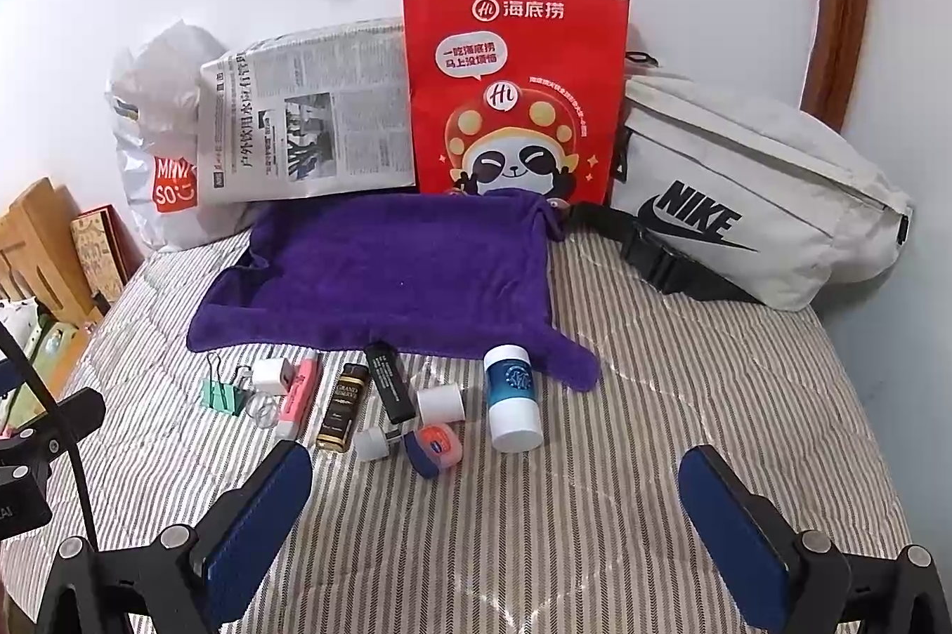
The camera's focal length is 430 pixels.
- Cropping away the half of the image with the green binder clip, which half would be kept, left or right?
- right
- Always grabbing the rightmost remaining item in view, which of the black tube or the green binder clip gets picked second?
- the green binder clip
